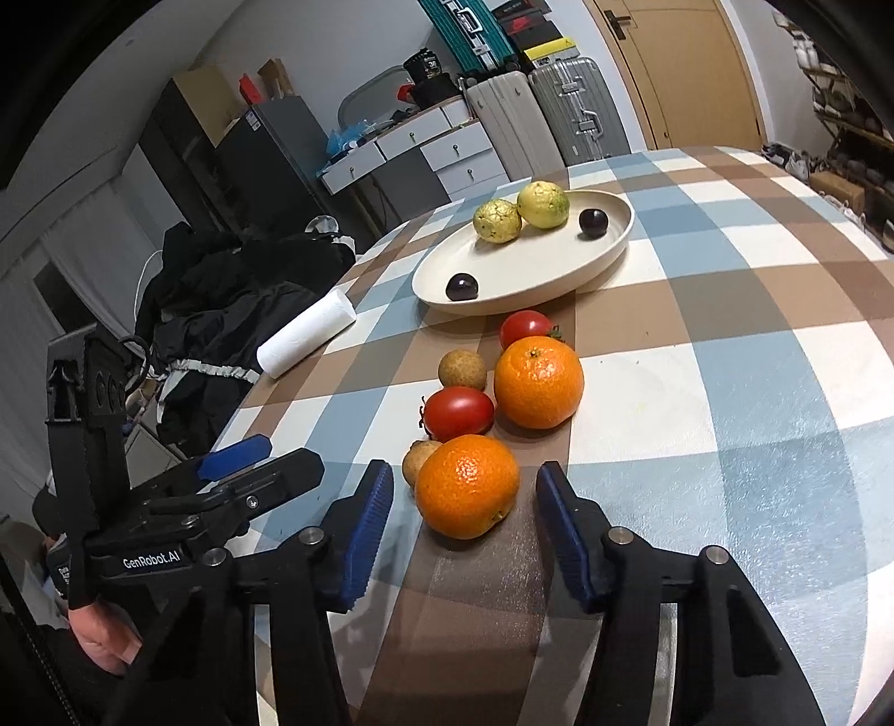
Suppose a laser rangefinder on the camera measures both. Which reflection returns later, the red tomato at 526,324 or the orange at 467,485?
the red tomato
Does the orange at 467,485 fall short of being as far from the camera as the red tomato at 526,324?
yes
